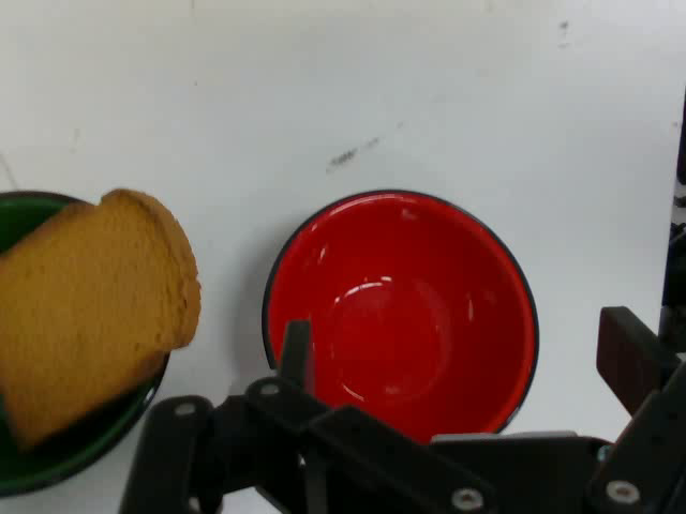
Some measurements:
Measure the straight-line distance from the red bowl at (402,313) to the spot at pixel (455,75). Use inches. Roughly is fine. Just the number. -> 8
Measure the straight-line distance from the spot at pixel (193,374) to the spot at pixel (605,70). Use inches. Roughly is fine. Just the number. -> 16
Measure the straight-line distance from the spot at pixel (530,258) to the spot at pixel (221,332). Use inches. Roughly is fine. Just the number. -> 9
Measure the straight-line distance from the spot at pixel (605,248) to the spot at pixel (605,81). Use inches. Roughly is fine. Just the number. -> 6
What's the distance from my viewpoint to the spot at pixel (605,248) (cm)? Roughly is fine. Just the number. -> 47
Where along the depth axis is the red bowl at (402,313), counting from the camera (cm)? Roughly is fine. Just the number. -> 43
